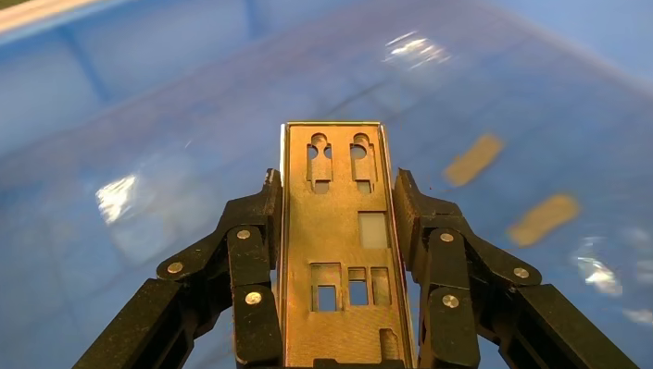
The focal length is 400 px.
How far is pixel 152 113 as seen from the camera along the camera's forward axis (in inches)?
11.81

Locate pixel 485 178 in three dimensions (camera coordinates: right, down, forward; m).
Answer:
(0.101, -0.004, 0.257)

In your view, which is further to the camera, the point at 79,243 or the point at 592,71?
the point at 592,71

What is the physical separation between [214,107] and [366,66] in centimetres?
12.6

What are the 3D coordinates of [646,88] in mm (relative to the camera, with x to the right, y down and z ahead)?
(238, -72, 300)

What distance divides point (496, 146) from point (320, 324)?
7.59 inches

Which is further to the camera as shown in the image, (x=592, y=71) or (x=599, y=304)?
(x=592, y=71)

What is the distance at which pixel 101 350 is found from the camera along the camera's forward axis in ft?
0.26

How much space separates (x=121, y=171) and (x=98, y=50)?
0.09 m

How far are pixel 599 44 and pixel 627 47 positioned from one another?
20 mm

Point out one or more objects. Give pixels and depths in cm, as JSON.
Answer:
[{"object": "tray floor", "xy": [527, 118], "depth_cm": 28.8}, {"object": "strip", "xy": [343, 239], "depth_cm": 15.4}]

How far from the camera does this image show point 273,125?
29.0 cm

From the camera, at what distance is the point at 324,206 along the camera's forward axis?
6.39 inches

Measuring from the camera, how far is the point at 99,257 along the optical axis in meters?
0.23

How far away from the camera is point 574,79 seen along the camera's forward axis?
31.2 cm

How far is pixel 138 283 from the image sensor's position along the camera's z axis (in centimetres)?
21.9

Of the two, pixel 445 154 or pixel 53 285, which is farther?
pixel 445 154

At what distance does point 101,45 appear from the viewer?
0.906ft
